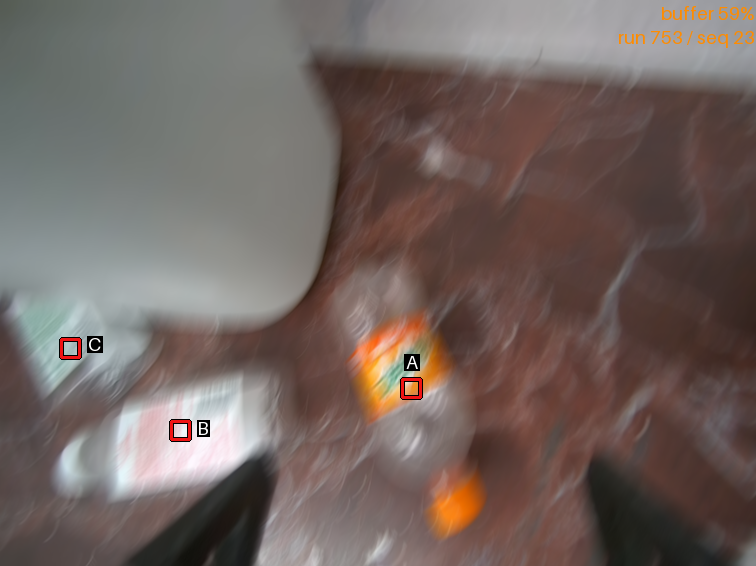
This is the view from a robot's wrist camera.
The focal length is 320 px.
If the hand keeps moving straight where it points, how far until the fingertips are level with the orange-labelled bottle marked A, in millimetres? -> 81
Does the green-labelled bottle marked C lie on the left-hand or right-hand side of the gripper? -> left
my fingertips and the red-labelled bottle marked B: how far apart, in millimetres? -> 201
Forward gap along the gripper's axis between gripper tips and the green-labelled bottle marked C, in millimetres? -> 141
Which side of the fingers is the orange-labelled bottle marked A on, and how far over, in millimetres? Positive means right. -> -6
